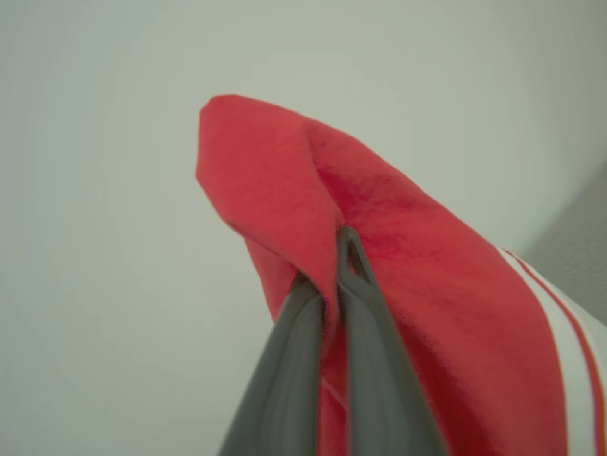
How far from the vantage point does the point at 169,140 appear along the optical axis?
1.001 ft

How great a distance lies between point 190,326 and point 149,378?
66mm

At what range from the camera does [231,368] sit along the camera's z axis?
0.37m

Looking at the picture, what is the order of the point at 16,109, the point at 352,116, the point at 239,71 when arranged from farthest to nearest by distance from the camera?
the point at 352,116 > the point at 239,71 > the point at 16,109

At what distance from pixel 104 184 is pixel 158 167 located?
0.05 meters

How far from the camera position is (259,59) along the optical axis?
32.7cm

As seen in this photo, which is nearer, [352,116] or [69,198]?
[69,198]

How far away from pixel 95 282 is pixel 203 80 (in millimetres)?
218

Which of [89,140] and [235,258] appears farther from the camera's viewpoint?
[235,258]

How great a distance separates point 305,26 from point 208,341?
1.194ft

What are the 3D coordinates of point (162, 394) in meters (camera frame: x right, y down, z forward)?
(-0.151, 0.179, 0.341)

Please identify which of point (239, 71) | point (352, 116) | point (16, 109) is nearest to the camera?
point (16, 109)

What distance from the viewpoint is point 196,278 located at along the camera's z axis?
1.102 ft

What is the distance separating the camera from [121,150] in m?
0.29

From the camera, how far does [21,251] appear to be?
27.1 cm

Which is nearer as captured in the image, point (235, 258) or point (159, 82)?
point (159, 82)

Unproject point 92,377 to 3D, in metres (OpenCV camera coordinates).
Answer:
(-0.205, 0.145, 0.309)

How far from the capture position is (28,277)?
27.6 cm

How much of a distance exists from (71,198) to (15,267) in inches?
2.91

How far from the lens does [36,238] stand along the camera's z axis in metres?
0.27

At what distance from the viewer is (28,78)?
257 millimetres

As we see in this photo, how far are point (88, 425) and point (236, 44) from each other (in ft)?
1.35

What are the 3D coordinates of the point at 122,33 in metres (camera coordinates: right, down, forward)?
(-0.161, -0.173, 0.278)
